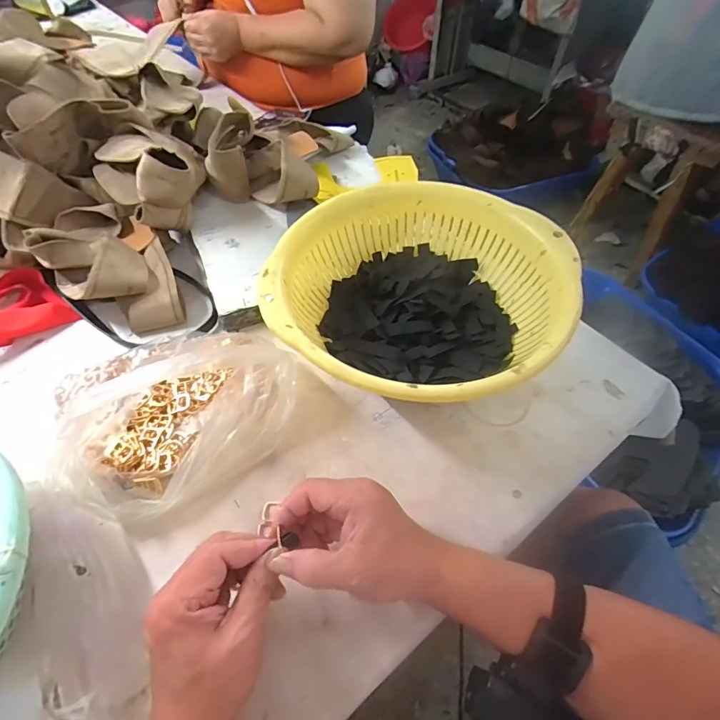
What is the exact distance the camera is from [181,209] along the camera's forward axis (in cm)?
55.3

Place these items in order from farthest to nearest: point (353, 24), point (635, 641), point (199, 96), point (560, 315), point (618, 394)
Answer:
point (353, 24) > point (199, 96) > point (618, 394) > point (560, 315) > point (635, 641)

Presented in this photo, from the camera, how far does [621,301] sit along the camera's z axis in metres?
0.88

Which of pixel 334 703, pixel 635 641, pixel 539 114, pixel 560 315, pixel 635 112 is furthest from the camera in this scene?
pixel 539 114

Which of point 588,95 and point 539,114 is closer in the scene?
point 588,95

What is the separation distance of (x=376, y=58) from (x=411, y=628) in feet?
7.06

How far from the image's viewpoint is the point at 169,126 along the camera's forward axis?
0.65m

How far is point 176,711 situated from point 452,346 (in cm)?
35.5

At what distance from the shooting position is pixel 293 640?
0.33 metres

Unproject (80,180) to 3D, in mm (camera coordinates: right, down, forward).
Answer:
(-363, -233, 565)

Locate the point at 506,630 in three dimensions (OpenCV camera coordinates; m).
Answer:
(0.099, 0.182, 0.294)

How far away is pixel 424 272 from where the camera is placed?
1.627ft

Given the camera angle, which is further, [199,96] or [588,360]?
[199,96]

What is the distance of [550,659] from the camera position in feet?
0.93

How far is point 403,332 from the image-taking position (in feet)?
1.50

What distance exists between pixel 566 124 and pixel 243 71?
36.82 inches

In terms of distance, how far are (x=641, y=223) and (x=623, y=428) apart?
0.96 metres

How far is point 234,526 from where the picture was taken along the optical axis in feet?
1.23

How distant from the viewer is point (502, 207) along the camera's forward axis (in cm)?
46.5

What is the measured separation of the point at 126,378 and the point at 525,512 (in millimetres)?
361

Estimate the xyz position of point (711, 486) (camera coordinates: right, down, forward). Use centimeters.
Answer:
(53.2, 19.2, 66.1)

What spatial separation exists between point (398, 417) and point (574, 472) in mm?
171

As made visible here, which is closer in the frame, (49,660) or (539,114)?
(49,660)
